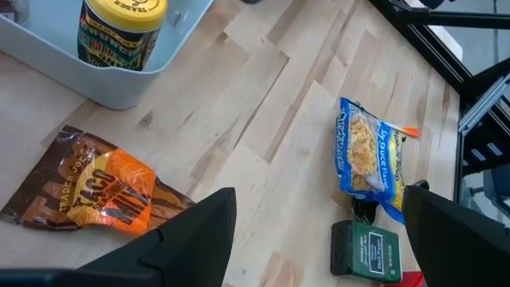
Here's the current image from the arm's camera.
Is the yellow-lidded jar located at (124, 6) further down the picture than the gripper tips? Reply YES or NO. NO.
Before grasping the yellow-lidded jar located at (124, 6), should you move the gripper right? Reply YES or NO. NO
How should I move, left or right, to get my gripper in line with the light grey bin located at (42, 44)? I'm going with left.
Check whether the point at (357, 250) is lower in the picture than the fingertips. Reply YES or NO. YES.
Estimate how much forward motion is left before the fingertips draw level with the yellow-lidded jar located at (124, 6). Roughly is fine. The yellow-lidded jar located at (124, 6) is 12 cm ahead.
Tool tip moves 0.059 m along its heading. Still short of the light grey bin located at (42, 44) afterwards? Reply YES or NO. YES
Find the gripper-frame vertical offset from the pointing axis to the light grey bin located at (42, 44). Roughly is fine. The up/down offset of the light grey bin located at (42, 44) from the tool axis, in gripper coordinates, is 4 cm up.
